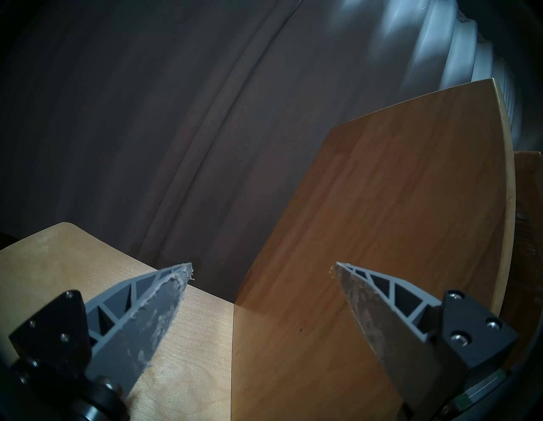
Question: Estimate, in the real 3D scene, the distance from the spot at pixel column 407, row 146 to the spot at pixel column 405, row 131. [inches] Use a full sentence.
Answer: The 3D distance between the spot at pixel column 407, row 146 and the spot at pixel column 405, row 131 comes to 0.9 inches.

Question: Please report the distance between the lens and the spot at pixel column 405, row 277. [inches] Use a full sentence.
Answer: The distance from the camera to the spot at pixel column 405, row 277 is 4.5 inches.

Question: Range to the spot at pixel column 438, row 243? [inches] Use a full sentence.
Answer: The distance between the camera and the spot at pixel column 438, row 243 comes out to 4.1 inches.

